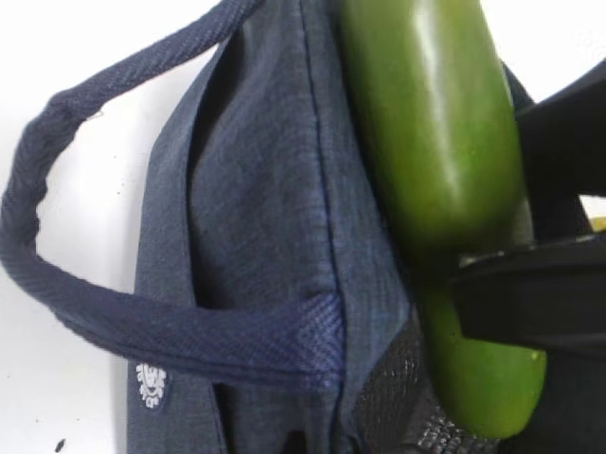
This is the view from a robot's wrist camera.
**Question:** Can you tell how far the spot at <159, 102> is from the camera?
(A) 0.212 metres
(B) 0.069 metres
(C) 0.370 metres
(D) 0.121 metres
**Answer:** C

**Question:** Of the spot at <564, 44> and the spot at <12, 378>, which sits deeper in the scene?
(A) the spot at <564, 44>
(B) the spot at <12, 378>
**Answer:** A

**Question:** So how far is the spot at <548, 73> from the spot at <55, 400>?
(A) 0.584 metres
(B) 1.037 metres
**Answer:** A

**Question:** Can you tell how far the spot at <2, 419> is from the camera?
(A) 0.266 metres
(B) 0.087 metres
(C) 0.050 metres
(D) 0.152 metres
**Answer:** A

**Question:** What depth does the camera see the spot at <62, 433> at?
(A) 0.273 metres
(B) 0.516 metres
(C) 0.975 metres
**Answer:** A

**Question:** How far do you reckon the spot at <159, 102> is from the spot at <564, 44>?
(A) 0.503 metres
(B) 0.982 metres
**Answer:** A

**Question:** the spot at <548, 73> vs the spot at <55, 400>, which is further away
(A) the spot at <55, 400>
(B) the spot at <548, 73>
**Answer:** B

